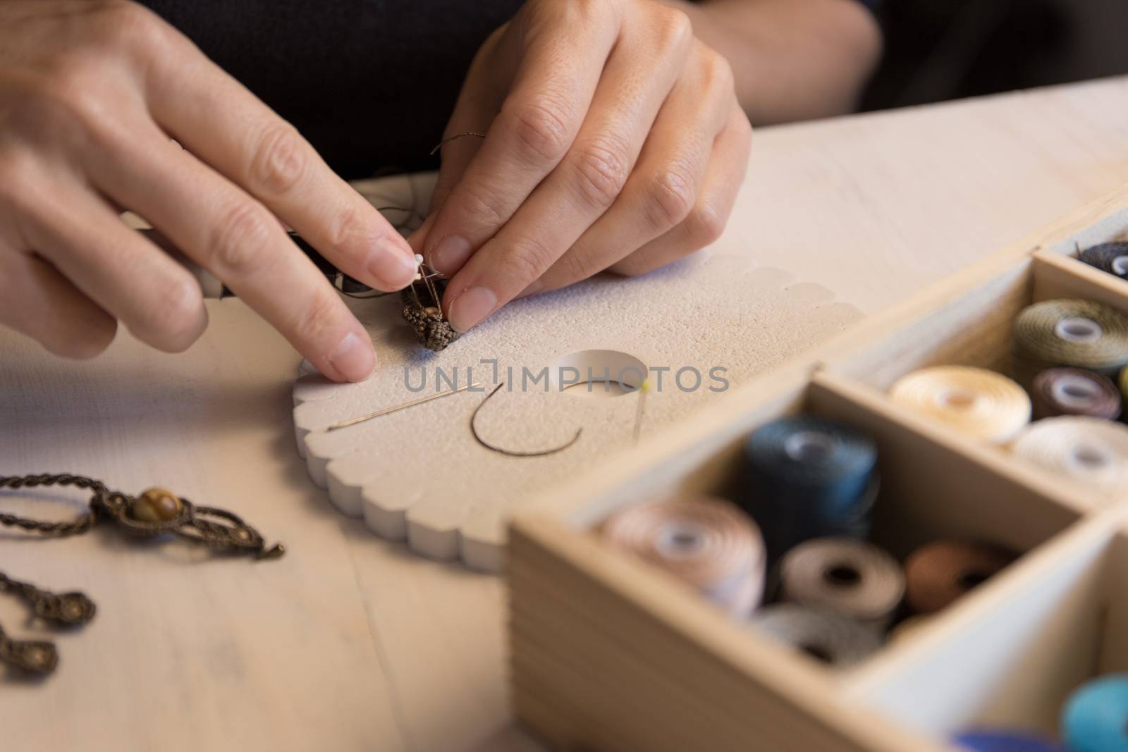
Operator: From where the camera stands, is the blue thread spool @ (809, 481) or the thin needle @ (400, 407) closer? Answer in a sentence.
Robot: The blue thread spool is the nearer one.
Operator: distance between the thin needle @ (400, 407) and the thread spool @ (697, 547)? Tell me briefly.
Robot: Around 0.130 meters, point to point.
Operator: What distance separates the macrame board @ (537, 333) from the gray thread spool @ (818, 633)? Answer in a sentence.
Robot: My estimate is 0.167 meters.
Operator: How far is the gray thread spool @ (818, 633) from me, looking through this camera? Answer in a sentence.
Robot: The gray thread spool @ (818, 633) sits about 0.318 meters away.
Operator: From this vantage point, how far off is the thread spool @ (697, 547)? Answer in a sentence.
Robot: It's roughly 0.323 meters from the lens.
Operator: depth check: the point at (725, 427) vs the macrame board @ (537, 333), which is farther
Answer in a sentence.
Robot: That would be the macrame board @ (537, 333).
Operator: Distance between the blue thread spool @ (809, 481) and the point at (725, 427) please
Answer in a sentence.
Robot: I'd say 0.021 meters.
